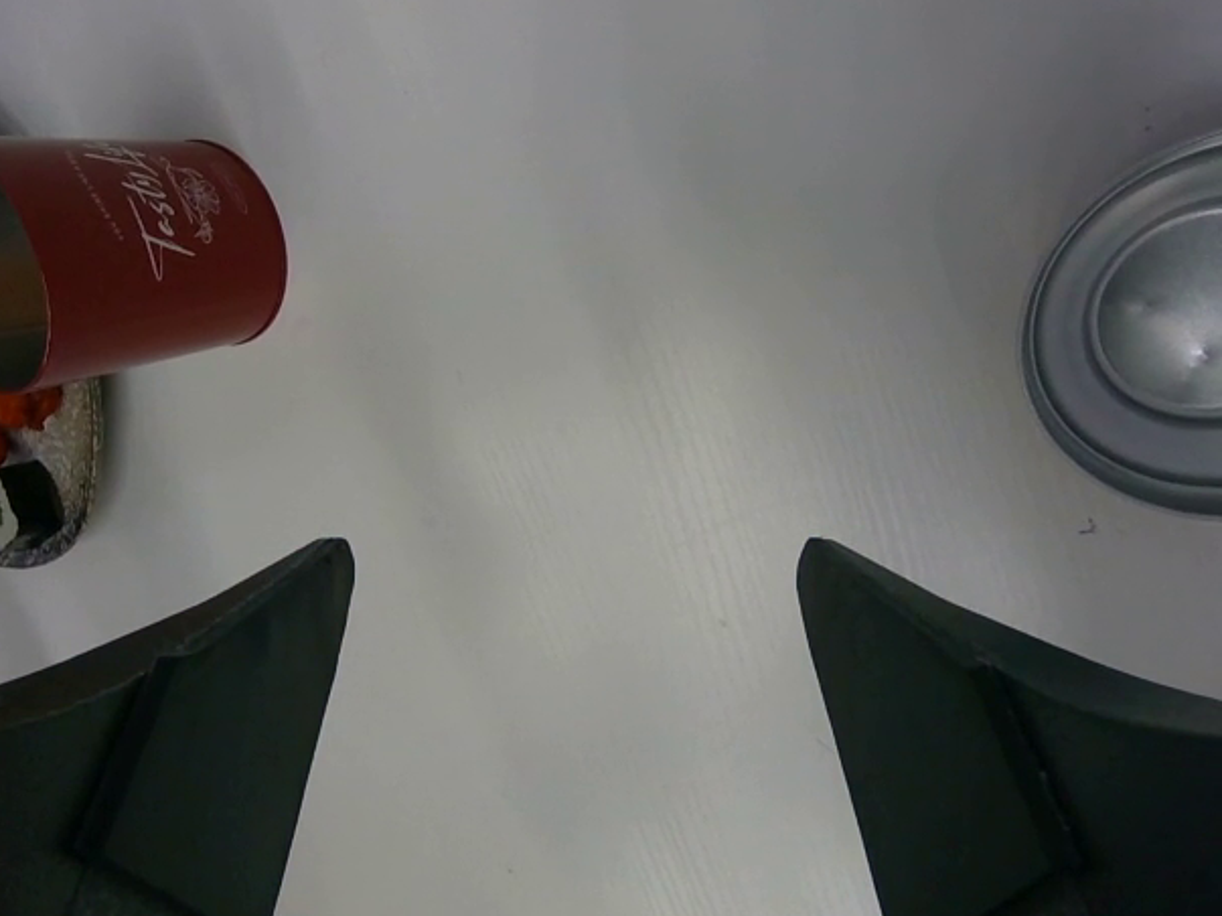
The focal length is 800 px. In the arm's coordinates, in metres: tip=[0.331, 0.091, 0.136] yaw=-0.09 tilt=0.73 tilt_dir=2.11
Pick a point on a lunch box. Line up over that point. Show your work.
Lunch box: pixel (128, 254)
Spot straight below the gripper: (757, 408)
Offset right in the picture ≈ -0.197 m
Offset up in the picture ≈ 0.049 m
Picture right, in the arm's axes = (cos(yaw), sin(yaw)) = (cos(-0.09), sin(-0.09)) = (0.996, -0.090)
Picture up, in the arm's axes = (-sin(yaw), cos(yaw)) = (0.090, 0.996)
Move = offset right × picture right + offset up × picture up = -0.197 × (0.996, -0.090) + 0.049 × (0.090, 0.996) = (-0.192, 0.067) m
Goal = tip + move = (0.331, 0.091) + (-0.192, 0.067) = (0.139, 0.158) m
Distance to move = √((-0.192)² + 0.067²) = 0.203 m
Lined up before moving (within 0.02 m)? 0.203 ≥ 0.02, so no
